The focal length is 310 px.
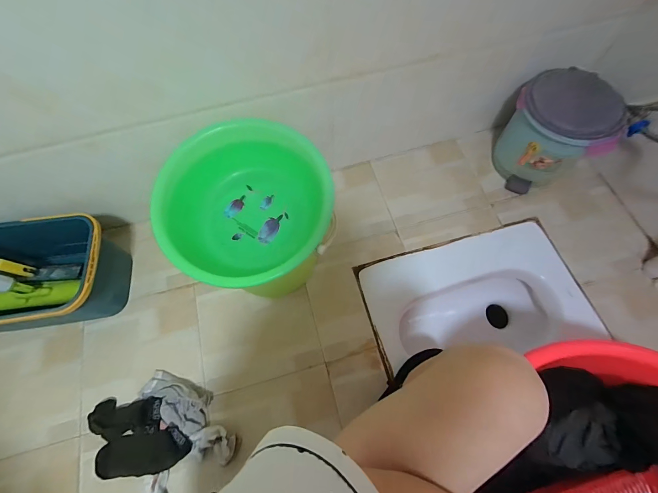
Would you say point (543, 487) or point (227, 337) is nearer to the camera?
point (543, 487)

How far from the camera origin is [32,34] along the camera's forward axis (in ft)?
1.459

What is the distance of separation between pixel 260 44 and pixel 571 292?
0.972 metres

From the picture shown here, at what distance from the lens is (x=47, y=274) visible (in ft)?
2.654

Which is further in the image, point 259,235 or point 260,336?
point 260,336

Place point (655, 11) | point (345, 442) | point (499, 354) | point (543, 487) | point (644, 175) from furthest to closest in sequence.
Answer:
1. point (644, 175)
2. point (655, 11)
3. point (543, 487)
4. point (345, 442)
5. point (499, 354)

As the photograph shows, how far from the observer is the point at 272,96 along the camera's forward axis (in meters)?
0.719

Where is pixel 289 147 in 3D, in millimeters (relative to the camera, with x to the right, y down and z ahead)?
(-96, -239, 737)

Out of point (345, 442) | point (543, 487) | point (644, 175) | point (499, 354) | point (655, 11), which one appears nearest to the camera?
point (499, 354)

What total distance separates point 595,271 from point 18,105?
1.331m

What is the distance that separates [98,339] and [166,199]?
49.8cm

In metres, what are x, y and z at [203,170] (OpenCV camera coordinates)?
(-0.270, -0.163, 0.656)

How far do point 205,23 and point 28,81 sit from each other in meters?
0.312

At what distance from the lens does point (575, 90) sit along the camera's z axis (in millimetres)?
734

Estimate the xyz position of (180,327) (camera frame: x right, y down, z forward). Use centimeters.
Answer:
(-39.1, 21.3, 80.5)

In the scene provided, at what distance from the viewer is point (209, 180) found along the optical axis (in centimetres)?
66.6

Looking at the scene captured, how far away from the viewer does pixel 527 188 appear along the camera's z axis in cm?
92.3

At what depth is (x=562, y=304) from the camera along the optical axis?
81.9cm

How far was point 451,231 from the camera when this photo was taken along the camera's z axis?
90.8 centimetres

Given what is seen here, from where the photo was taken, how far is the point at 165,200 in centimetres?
57.9

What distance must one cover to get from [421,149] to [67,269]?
1.098 metres

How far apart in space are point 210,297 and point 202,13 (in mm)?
641

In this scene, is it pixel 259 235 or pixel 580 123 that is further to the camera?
pixel 580 123
